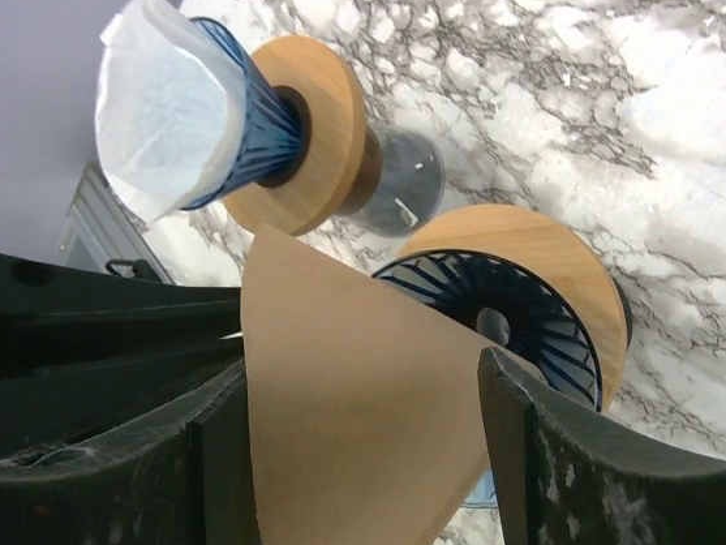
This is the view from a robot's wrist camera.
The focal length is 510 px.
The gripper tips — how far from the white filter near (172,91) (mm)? 184 millimeters
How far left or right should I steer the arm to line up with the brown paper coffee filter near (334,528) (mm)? left: 10 millimeters
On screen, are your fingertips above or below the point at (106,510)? above
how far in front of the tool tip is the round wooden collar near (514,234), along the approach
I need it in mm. 83 millimeters
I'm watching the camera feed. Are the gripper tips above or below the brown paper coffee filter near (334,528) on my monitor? above
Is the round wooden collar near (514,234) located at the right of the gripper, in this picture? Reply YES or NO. YES
